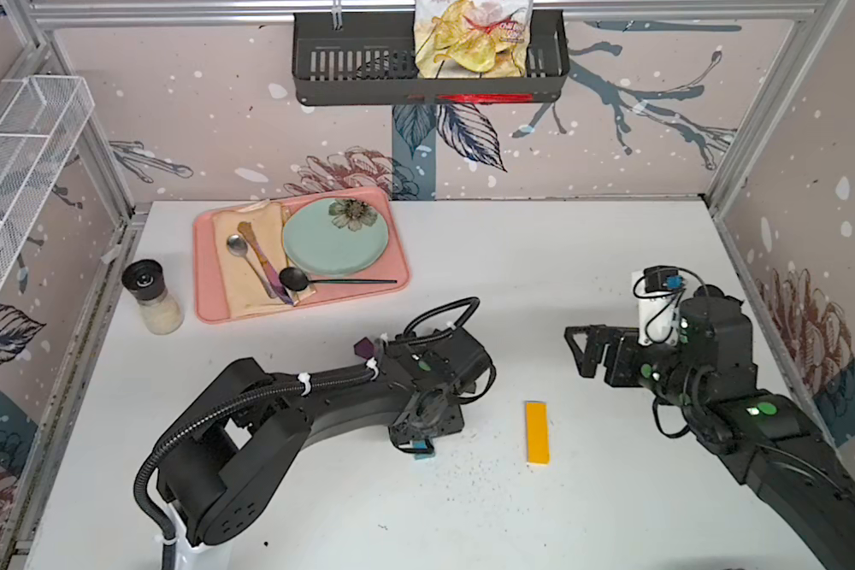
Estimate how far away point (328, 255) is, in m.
1.124
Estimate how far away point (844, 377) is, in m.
0.939
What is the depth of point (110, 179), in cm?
119.5
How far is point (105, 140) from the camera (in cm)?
114.8
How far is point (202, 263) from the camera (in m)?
1.137
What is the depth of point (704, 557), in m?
0.812
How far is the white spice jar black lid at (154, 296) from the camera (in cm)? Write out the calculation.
Edge pixels: (134, 260), (174, 333)
True size ≈ 14.2 cm
Apparent size = √((174 − 134)² + (333 − 260)²) = 83 px
Focal length ≈ 620 px
Distance from the camera = focal length × true size ÷ apparent size = 620 × 14.2 ÷ 83 = 106.1 cm
